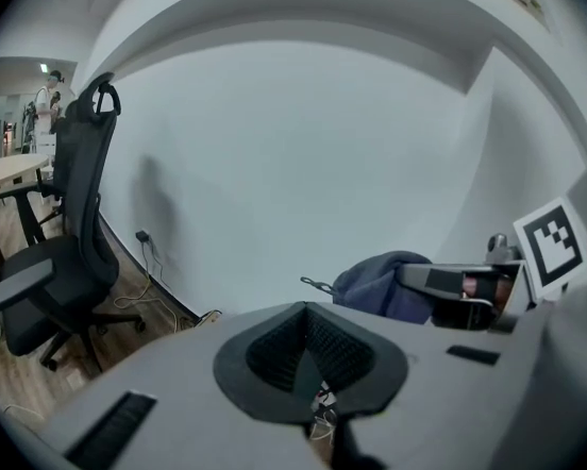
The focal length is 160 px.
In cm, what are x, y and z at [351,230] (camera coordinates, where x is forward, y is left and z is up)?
(39.9, -15.0, 1.1)

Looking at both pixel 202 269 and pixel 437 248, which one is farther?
pixel 202 269

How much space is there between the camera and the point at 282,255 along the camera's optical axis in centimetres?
49.4

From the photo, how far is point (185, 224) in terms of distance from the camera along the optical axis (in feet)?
1.970

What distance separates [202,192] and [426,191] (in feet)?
2.231

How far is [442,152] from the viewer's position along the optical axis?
0.261m

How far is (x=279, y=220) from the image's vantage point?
457 mm

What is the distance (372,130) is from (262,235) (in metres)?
0.418

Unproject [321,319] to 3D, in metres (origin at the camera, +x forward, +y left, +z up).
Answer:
(0.088, -0.016, -0.050)

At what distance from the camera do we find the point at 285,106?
0.344 metres

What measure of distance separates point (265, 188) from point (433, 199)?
0.444 metres

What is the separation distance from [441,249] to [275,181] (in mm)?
490

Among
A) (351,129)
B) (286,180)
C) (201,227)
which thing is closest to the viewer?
(351,129)

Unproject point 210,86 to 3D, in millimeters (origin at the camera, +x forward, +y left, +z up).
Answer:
(380, 291, 488)

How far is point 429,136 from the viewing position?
0.261 meters

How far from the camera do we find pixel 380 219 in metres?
0.366

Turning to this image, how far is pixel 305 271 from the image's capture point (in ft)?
1.595

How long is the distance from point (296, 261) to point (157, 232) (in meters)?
0.737

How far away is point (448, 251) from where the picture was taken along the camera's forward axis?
0.325 m

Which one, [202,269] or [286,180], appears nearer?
[286,180]

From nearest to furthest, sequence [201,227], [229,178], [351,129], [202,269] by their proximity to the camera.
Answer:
[351,129] → [229,178] → [201,227] → [202,269]

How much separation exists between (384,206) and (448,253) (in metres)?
0.233

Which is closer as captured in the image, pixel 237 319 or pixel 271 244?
pixel 237 319
